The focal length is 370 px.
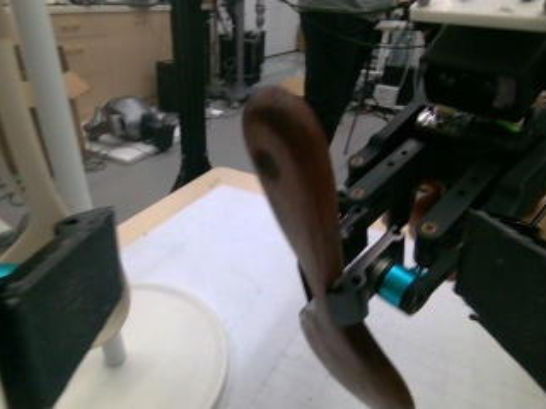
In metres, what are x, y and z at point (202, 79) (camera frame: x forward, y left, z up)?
(1.385, 0.269, 0.474)

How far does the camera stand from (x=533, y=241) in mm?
77

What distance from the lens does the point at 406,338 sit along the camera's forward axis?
40.0 cm

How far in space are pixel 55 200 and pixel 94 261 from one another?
151 millimetres

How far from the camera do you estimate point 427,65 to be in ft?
0.532

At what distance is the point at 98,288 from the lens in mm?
82

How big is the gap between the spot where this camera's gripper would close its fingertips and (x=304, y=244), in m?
0.010

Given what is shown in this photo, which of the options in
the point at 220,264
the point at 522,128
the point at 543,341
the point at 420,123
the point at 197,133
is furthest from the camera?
the point at 197,133

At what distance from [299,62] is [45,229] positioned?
552.8 centimetres

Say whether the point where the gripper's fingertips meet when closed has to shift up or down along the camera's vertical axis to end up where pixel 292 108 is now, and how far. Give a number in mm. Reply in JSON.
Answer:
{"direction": "up", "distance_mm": 31}

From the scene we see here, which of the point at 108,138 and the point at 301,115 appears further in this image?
the point at 108,138

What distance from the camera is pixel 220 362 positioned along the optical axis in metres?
0.343

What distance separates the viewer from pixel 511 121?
16.3 cm

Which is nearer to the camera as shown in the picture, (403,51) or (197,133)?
(197,133)

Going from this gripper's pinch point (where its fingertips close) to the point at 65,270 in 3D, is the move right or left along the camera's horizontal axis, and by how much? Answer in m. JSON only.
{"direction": "left", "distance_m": 0.042}

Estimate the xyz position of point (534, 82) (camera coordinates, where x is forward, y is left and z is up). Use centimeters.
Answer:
(14.9, -10.2, 4.7)

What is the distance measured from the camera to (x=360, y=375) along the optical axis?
169mm

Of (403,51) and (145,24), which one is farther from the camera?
(403,51)

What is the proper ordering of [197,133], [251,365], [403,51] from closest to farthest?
[251,365], [197,133], [403,51]

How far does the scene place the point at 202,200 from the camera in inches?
24.75

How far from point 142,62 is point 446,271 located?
3332 mm

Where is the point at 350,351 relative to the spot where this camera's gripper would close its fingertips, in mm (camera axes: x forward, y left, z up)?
(46, -30, -56)

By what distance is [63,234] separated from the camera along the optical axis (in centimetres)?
7.7

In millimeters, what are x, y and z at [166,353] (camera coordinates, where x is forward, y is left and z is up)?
(347, 102, -142)

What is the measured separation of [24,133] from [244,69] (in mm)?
4035

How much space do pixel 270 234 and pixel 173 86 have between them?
2730 mm

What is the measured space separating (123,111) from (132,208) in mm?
881
